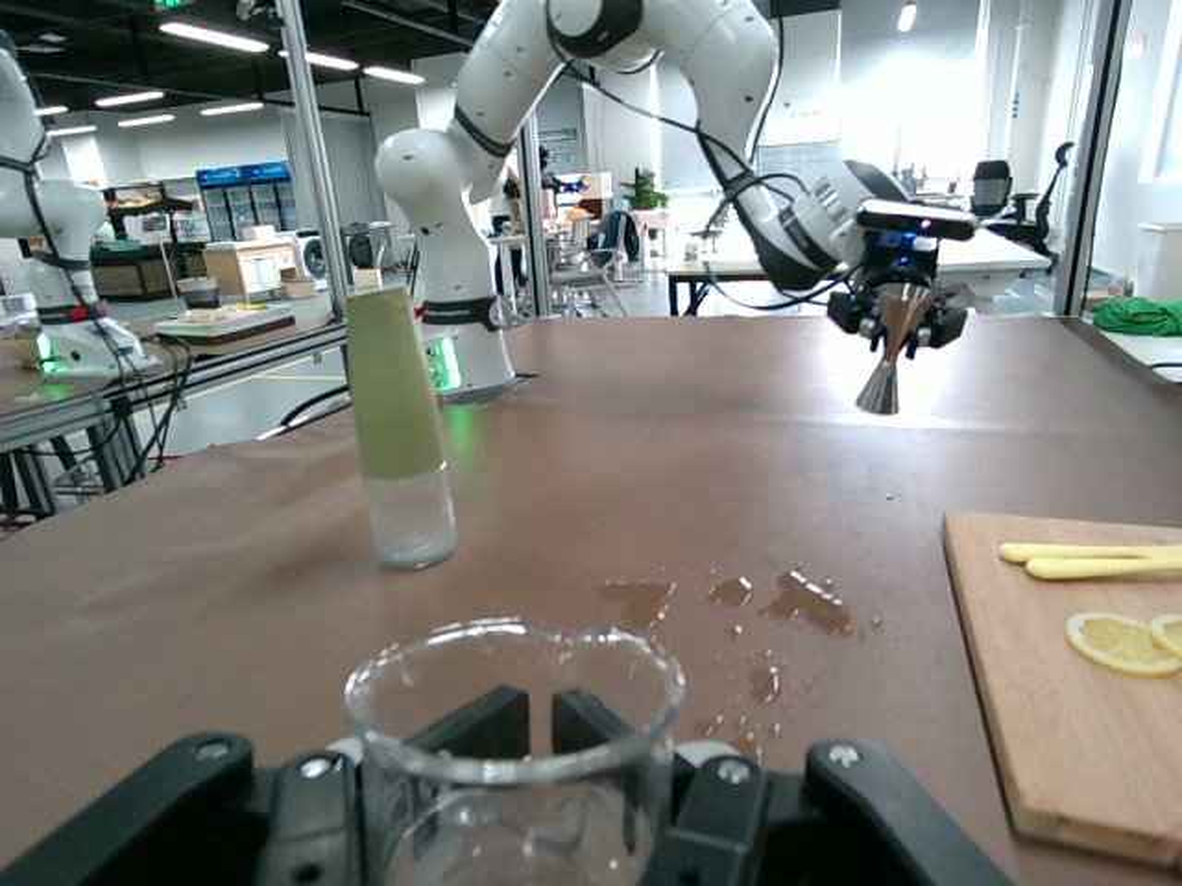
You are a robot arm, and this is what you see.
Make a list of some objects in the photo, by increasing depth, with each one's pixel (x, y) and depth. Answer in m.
- wooden cutting board: [1088, 754], 0.353 m
- lemon slice: [1118, 643], 0.428 m
- green cloth: [394, 405], 0.575 m
- green cloth: [1138, 316], 1.284 m

